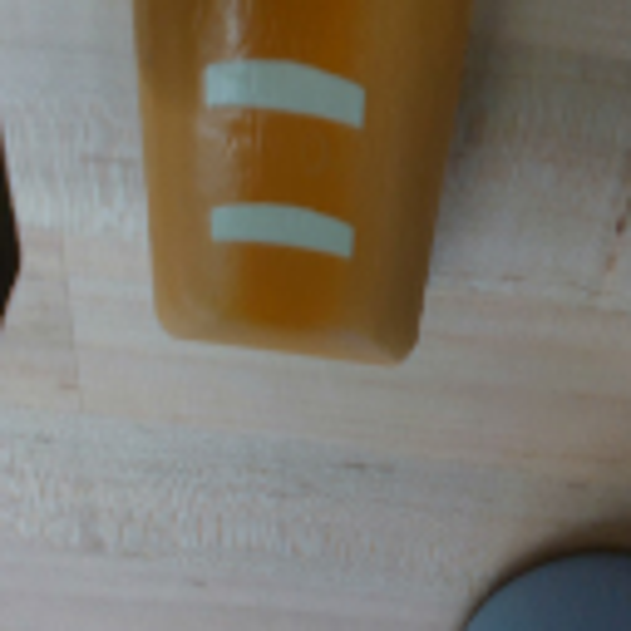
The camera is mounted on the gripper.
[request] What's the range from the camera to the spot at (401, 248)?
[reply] 3.4 inches
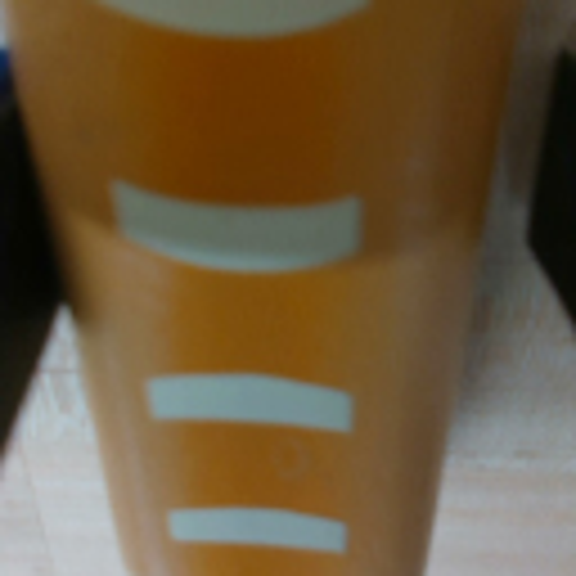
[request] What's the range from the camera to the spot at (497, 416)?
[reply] 3.4 inches
